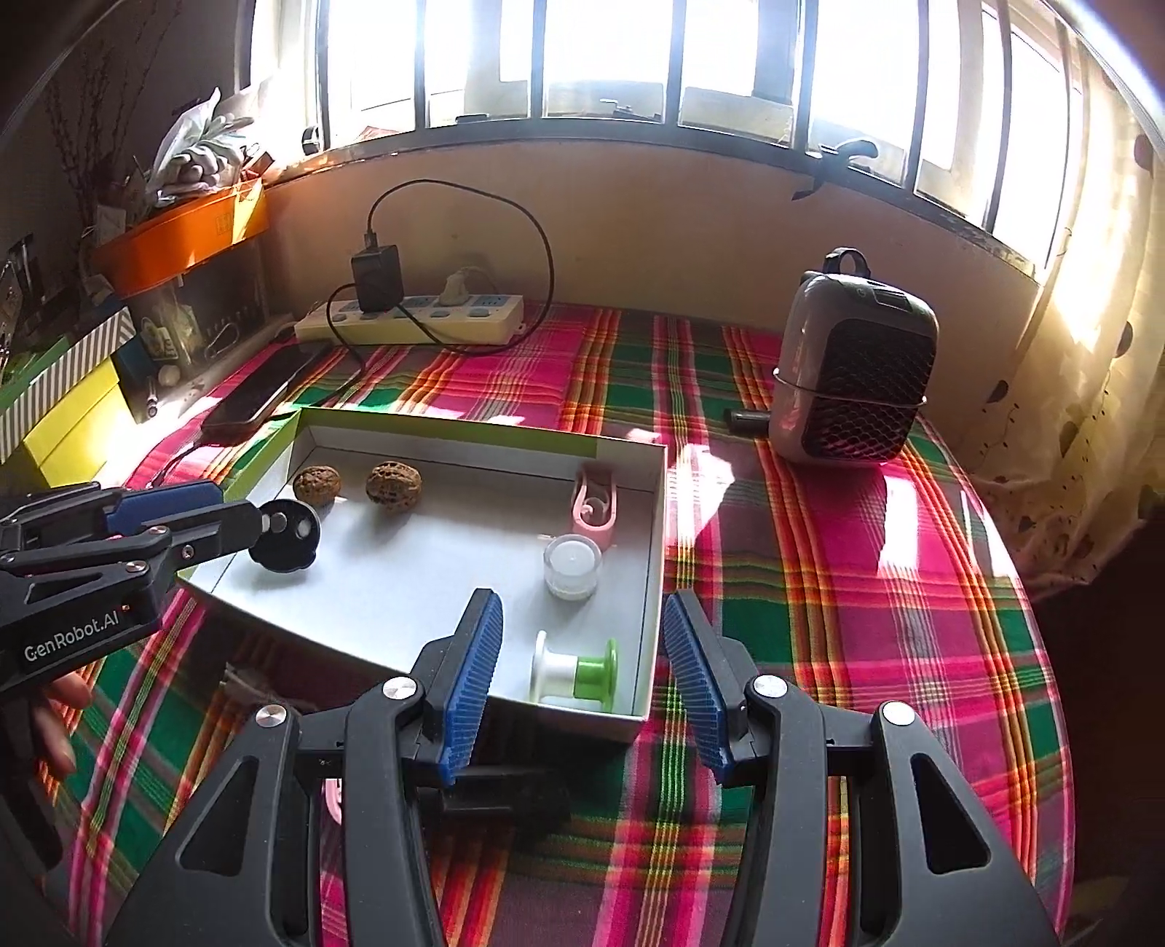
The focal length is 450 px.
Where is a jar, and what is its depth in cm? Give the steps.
Position in the image: (574, 565)
Endpoints: (572, 534), (572, 602)
Apparent span = 602 - 534 = 68 px
Real span: about 3.2 cm
Depth = focal length * real span / apparent span = 450 * 3.2 / 68 = 21.2 cm
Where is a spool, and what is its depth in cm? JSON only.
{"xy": [576, 667], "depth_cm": 15.6}
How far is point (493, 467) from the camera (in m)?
0.263
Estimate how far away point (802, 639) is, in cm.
19.2
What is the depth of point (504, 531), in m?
0.234
